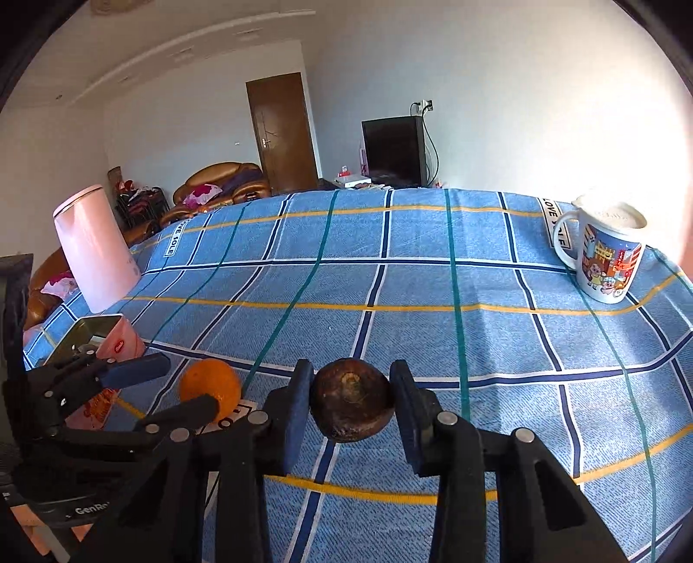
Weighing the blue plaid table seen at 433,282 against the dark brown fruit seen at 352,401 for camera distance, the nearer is the dark brown fruit.
